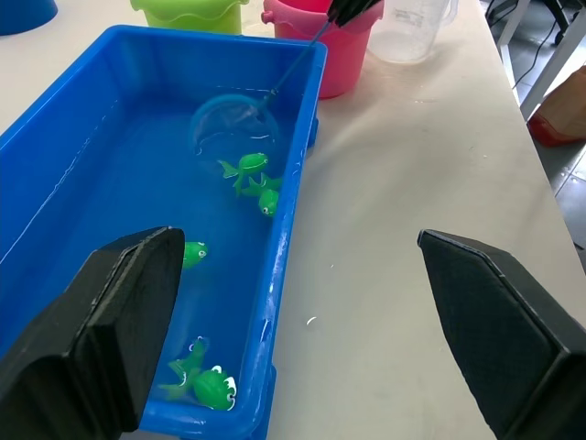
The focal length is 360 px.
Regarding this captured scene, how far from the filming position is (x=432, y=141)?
34.9 cm

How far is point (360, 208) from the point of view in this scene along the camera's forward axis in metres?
0.291

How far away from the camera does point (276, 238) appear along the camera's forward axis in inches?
7.14

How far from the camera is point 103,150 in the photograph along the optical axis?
298 millimetres

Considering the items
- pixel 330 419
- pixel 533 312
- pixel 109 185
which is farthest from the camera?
pixel 109 185

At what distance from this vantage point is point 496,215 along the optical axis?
0.291 m

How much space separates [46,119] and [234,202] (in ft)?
0.449

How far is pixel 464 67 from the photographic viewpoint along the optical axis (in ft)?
1.410

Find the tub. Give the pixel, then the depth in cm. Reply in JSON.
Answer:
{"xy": [302, 156], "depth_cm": 22.0}

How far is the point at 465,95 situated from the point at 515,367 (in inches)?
15.85

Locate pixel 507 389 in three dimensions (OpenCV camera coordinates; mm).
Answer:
(40, 31, 65)

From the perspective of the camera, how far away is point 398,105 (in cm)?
38.2

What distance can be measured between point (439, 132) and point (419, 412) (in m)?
0.264

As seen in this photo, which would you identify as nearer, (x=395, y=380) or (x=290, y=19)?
(x=395, y=380)

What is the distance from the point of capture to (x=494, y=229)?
11.12 inches

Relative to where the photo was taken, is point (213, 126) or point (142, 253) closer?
point (142, 253)

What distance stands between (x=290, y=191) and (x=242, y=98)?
5.25 inches

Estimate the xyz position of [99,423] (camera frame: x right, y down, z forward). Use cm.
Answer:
(-3.3, 3.5, 6.1)
